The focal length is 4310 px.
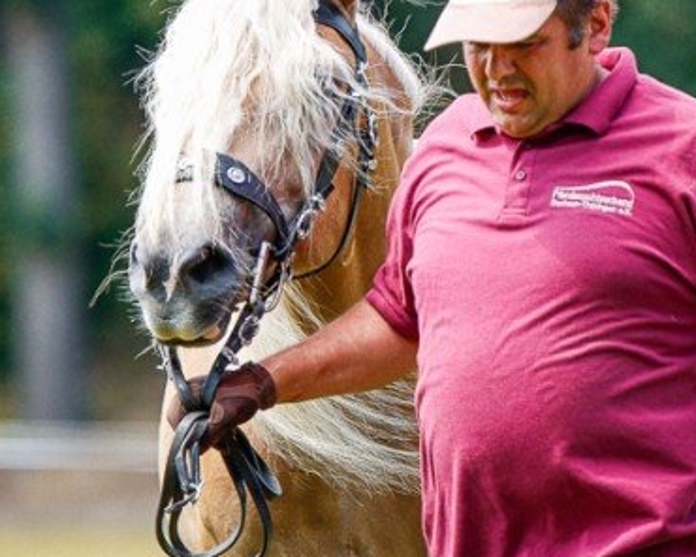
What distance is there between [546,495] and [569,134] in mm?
672

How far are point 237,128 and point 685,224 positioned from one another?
1095mm

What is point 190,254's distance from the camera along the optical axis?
7655mm

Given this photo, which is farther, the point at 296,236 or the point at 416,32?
the point at 416,32

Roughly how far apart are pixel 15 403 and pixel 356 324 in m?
43.8

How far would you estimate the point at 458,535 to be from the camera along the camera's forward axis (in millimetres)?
7687

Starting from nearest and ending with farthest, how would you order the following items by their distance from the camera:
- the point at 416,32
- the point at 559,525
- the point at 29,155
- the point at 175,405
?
1. the point at 559,525
2. the point at 175,405
3. the point at 416,32
4. the point at 29,155

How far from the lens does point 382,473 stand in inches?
367

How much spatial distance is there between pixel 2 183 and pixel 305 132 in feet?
145

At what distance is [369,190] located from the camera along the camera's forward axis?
915cm

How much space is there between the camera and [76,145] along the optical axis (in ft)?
173

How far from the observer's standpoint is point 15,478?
4857 centimetres

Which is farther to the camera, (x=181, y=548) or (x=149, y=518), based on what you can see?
(x=149, y=518)

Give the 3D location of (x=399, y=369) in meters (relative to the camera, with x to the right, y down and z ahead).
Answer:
(0.10, 0.18, 8.61)

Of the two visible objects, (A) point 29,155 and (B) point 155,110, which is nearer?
(B) point 155,110

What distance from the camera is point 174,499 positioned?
8.58m

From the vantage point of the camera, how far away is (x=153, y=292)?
7.64m

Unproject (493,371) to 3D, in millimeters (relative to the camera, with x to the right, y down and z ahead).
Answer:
(254, 163, 7528)

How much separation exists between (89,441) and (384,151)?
40596mm

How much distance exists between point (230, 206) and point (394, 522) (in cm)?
170

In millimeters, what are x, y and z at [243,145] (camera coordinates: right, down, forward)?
(-197, -250, 8137)

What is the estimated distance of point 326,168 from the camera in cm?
850

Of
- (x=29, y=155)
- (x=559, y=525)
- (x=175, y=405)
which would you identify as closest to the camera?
(x=559, y=525)
